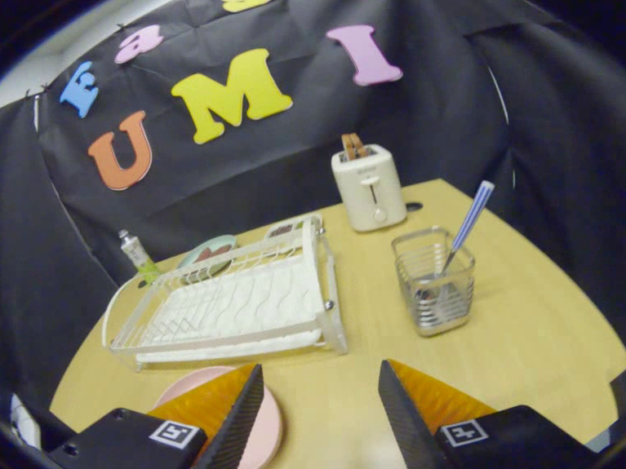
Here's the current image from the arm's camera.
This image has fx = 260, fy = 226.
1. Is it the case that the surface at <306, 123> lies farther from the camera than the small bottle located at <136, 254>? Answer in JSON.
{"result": true}
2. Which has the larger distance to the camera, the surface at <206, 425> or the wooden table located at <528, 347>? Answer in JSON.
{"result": "wooden table located at <528, 347>"}
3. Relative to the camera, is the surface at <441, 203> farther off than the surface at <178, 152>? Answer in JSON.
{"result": false}
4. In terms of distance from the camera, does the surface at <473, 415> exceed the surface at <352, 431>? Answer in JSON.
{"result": false}
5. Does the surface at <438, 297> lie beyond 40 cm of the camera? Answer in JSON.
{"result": false}
